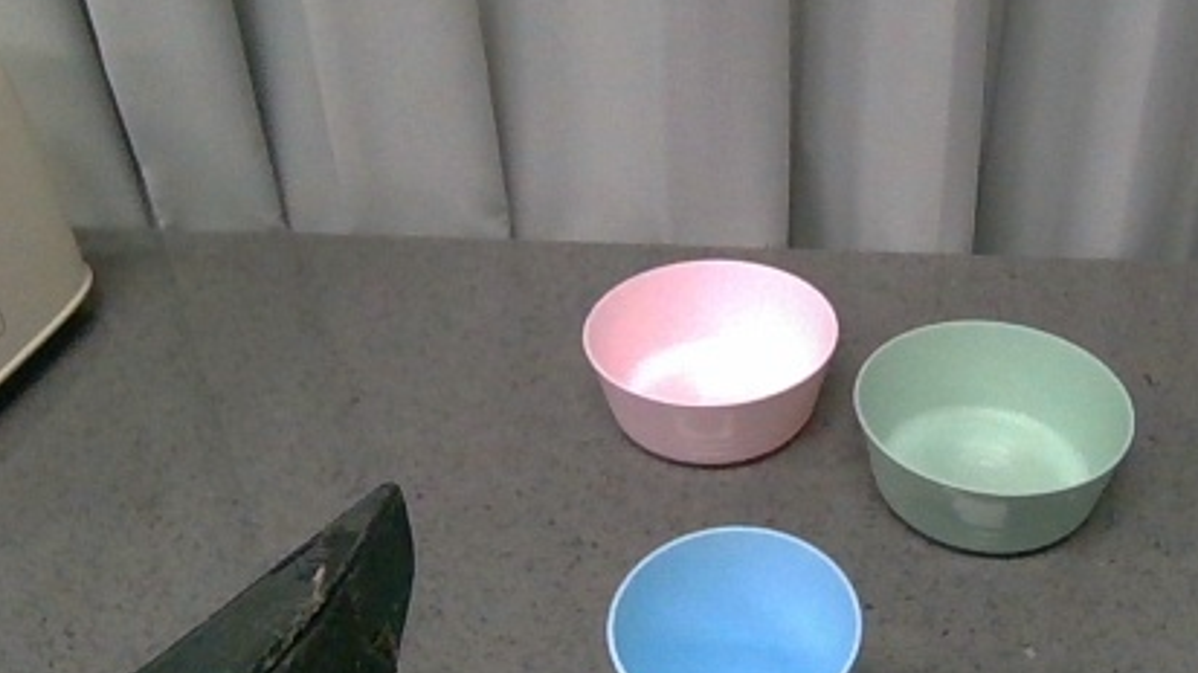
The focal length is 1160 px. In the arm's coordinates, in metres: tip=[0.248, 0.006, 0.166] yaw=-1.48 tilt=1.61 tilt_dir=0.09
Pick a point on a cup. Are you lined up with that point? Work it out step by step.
Cup: at (738, 622)
Spot straight below the gripper: below the image
Gap right in the image ≈ -0.025 m
Gap up in the image ≈ 0.217 m
Image right, in the arm's axes = (cos(yaw), sin(yaw)) = (cos(-1.48), sin(-1.48)) = (0.091, -0.996)
Image up, in the arm's axes = (-sin(yaw), cos(yaw)) = (0.996, 0.091)
Move = gap right * image right + gap up * image up = -0.025 * (0.091, -0.996) + 0.217 * (0.996, 0.091) = (0.214, 0.045) m
Goal = tip + move = (0.248, 0.006) + (0.214, 0.045) = (0.462, 0.051) m
Distance to move = sqrt(0.214^2 + 0.045^2) = 0.219 m
Lined up (within 0.02 m)? 0.219 >= 0.02, so no
